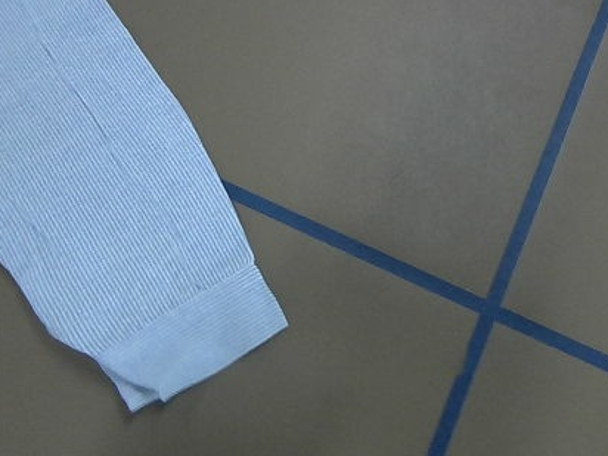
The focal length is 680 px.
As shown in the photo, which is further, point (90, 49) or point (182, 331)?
point (90, 49)

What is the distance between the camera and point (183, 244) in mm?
424

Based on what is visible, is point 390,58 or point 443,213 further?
point 390,58

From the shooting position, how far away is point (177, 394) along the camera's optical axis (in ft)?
1.318

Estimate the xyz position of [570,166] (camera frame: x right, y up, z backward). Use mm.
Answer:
(179, 42, -448)

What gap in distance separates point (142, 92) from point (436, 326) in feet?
0.794

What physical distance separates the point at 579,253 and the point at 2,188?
36.5 centimetres

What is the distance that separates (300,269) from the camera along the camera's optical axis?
424 mm

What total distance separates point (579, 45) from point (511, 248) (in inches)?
6.44

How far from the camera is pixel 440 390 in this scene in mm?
405

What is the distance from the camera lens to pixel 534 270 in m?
0.427

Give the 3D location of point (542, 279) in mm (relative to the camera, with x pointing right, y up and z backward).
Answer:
(151, -33, -426)

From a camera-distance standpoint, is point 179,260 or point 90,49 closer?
point 179,260

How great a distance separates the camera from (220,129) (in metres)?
0.449

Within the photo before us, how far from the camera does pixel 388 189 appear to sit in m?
0.440

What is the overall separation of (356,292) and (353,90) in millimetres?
139

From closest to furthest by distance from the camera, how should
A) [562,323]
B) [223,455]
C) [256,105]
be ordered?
[223,455], [562,323], [256,105]

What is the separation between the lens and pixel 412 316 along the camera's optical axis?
1.367ft

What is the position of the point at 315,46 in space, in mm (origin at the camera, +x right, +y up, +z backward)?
(8, 125, -468)

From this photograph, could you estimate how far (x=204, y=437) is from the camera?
39.5 cm

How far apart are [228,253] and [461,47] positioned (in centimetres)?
21.6

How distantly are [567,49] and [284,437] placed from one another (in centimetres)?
32.7

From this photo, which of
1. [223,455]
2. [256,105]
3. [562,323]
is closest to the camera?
[223,455]
